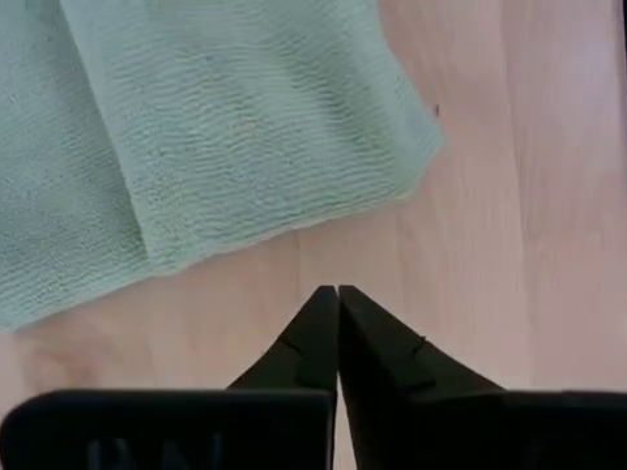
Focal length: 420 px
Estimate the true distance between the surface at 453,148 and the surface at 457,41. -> approx. 1.5 in
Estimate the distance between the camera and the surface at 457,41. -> approx. 6.0 in
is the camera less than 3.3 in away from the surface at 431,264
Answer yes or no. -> no
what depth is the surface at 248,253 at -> approx. 5.8 in
